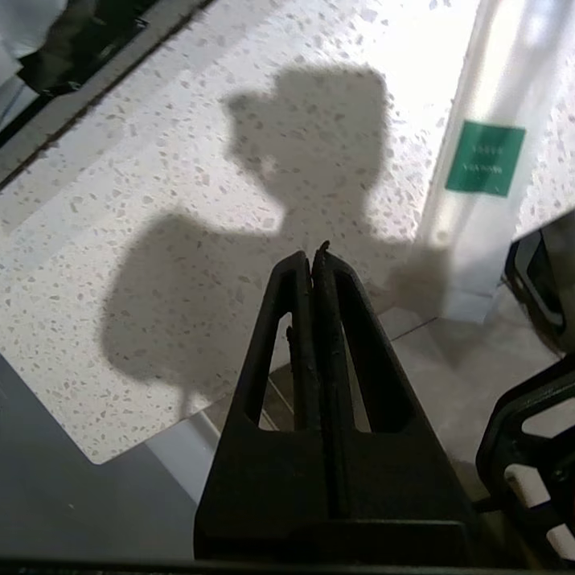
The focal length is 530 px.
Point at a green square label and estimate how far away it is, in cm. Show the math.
Position in the image: (483, 158)
Endpoints: (476, 193), (495, 125)
Span in pixels = √((495 - 476)² + (193 - 125)²) = 71 px
True span ≈ 2.7 cm
Depth = focal length · true span / span in pixels = 530 · 2.7 / 71 = 20.2 cm
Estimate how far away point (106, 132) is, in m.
0.244
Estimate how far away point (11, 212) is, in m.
0.266
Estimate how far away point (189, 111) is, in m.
0.234
